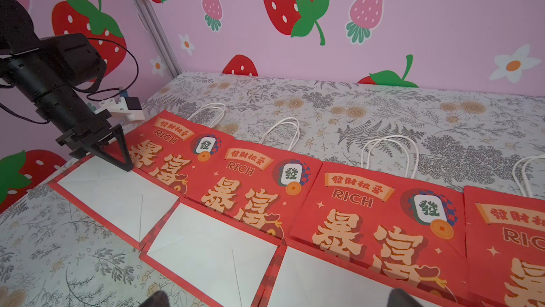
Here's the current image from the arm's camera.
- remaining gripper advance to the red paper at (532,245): 14.1 cm
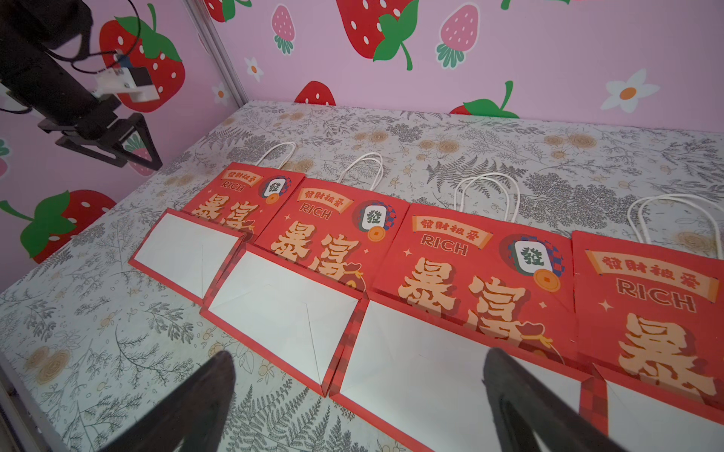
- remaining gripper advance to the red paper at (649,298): 14.1 cm
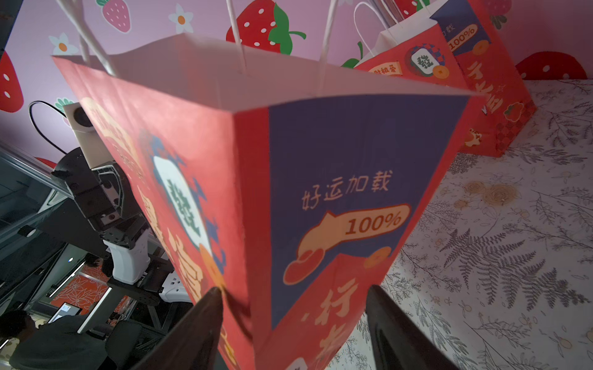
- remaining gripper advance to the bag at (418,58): 34.3 cm
